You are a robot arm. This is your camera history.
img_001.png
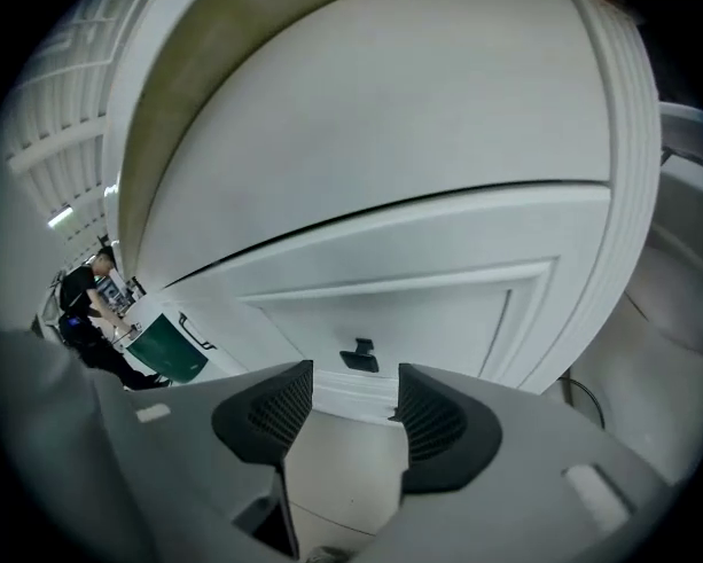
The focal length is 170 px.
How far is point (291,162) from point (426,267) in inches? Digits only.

3.9

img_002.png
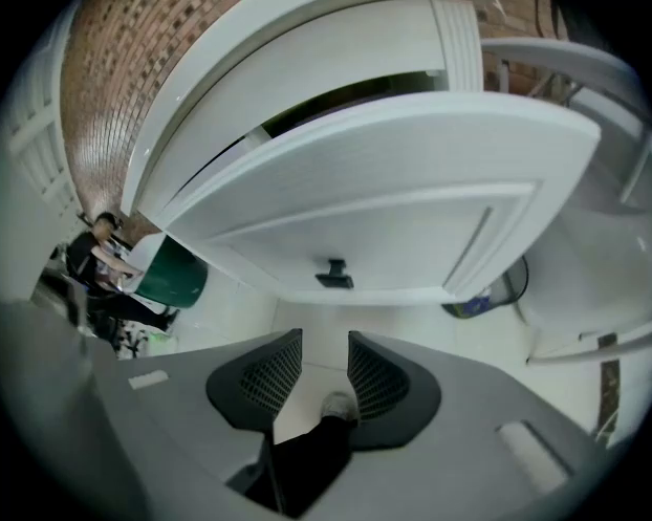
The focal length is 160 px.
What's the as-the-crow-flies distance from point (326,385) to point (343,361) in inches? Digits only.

5.2

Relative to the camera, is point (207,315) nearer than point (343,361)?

No.

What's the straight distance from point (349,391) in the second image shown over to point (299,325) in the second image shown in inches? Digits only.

14.7

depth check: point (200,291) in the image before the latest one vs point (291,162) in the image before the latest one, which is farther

point (200,291) in the image before the latest one

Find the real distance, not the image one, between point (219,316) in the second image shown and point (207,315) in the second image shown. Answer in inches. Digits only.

8.1

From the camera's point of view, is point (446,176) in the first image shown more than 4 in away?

No.

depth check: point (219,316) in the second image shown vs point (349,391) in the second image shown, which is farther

point (219,316) in the second image shown

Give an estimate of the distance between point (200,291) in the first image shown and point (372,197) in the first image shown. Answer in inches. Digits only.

10.8

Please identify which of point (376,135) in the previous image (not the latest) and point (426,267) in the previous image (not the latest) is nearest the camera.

point (376,135) in the previous image (not the latest)

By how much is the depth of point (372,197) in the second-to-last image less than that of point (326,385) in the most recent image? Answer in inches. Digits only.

19.3

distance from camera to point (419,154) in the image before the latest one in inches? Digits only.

2.6

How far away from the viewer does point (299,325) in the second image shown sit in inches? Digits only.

29.3

